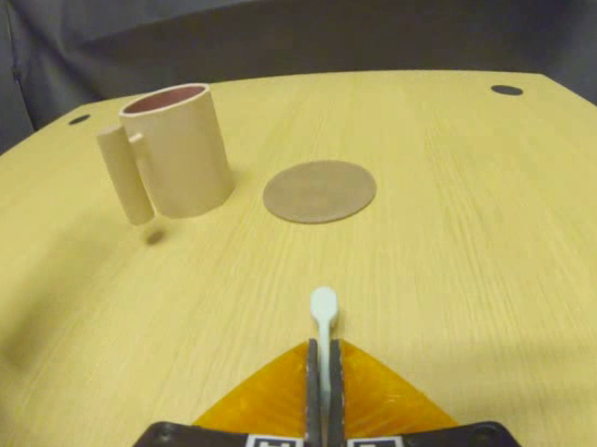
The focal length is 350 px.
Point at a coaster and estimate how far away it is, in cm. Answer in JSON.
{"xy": [319, 191], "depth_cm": 25.8}
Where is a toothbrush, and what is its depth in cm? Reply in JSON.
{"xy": [323, 343], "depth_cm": 13.1}
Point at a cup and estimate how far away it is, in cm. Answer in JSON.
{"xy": [180, 153], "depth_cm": 21.8}
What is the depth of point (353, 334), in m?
0.147
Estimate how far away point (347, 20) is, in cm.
54.0
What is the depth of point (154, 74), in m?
0.662
